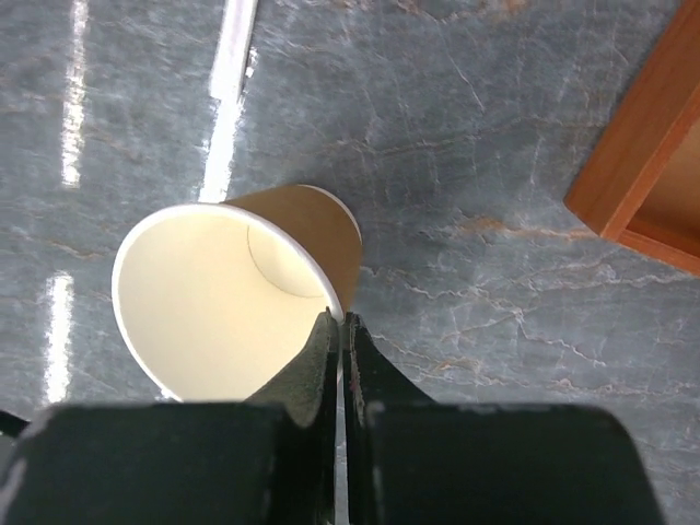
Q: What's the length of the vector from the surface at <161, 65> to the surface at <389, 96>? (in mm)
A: 114 mm.
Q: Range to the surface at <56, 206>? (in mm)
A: 251 mm.
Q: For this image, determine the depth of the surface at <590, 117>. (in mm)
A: 190 mm.
